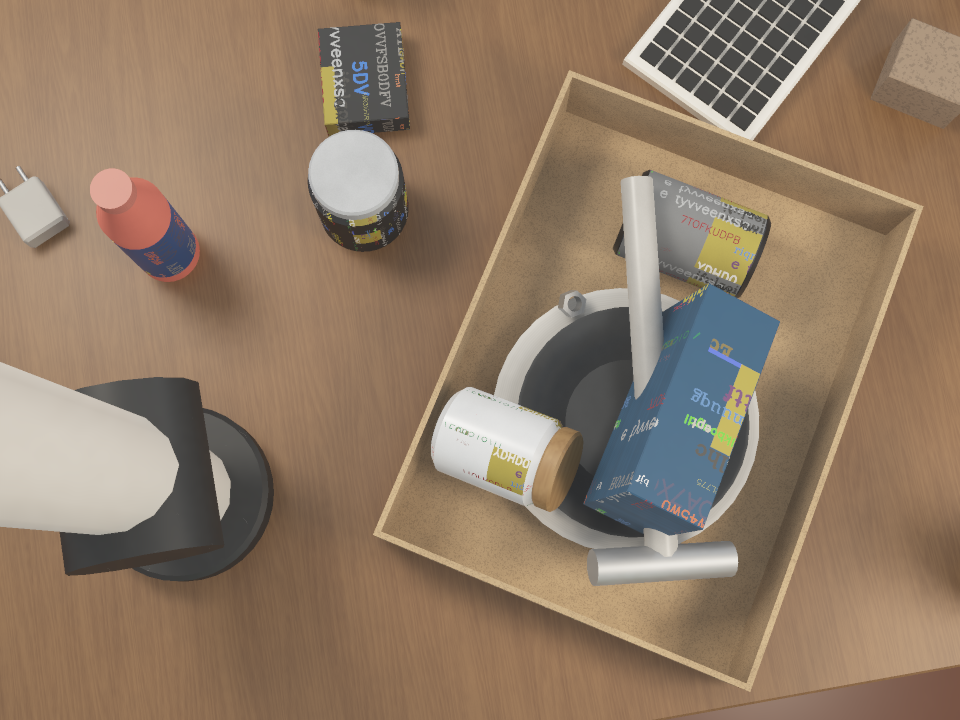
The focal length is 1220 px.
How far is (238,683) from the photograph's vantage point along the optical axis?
3.154 feet

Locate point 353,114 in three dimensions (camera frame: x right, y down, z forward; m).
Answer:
(-0.106, -0.206, 1.019)

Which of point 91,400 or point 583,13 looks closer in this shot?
point 91,400

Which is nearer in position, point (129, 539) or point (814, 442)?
point (129, 539)

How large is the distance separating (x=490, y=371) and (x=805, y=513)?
0.274 m

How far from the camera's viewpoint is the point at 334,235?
3.270 feet

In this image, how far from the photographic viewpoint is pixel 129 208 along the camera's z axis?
2.862ft

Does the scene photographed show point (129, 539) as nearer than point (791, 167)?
Yes

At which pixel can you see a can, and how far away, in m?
(704, 236), 0.951 m

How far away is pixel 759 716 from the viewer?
157.6cm

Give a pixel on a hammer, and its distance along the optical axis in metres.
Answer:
[645, 360], 0.916 metres

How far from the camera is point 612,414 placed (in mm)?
991

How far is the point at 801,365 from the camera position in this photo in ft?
3.304

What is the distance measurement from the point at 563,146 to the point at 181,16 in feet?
1.162

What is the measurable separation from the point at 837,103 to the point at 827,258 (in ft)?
0.461

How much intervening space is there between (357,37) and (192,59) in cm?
14.9

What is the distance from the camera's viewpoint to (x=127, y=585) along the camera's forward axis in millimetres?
975

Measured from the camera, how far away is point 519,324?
1.012 m

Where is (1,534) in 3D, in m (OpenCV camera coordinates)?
(-0.386, 0.141, 0.982)
